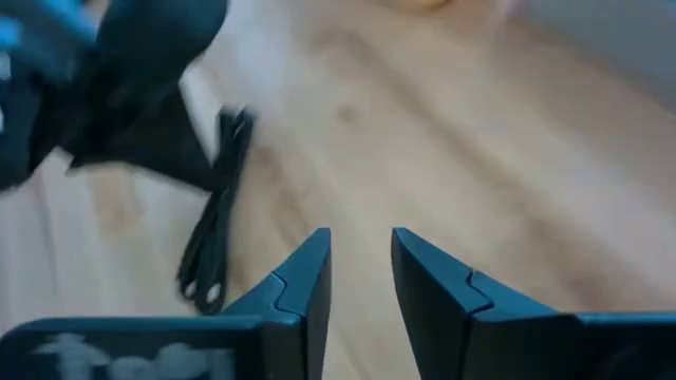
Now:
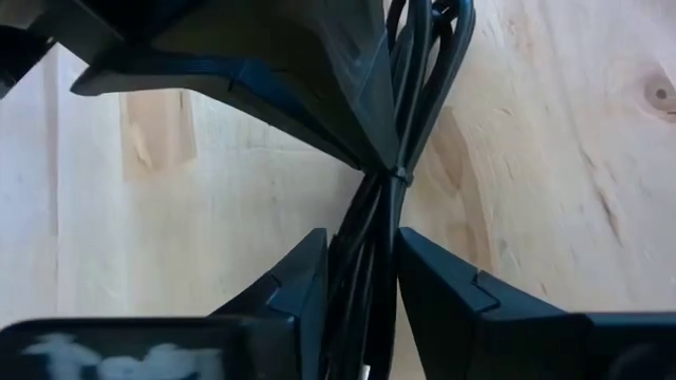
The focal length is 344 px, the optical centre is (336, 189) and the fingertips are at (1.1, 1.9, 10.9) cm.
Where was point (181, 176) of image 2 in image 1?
[136, 227]
